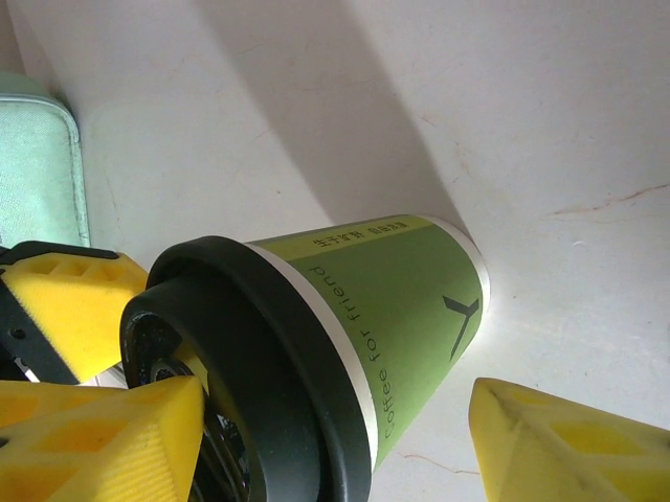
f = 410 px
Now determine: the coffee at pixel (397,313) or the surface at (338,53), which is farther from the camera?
the surface at (338,53)
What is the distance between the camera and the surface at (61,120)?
42.0 centimeters
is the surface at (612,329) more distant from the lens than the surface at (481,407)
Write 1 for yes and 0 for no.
1
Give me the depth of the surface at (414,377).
10.9 centimeters
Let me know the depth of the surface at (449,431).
20.4 centimeters
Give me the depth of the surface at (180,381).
8.6 centimeters
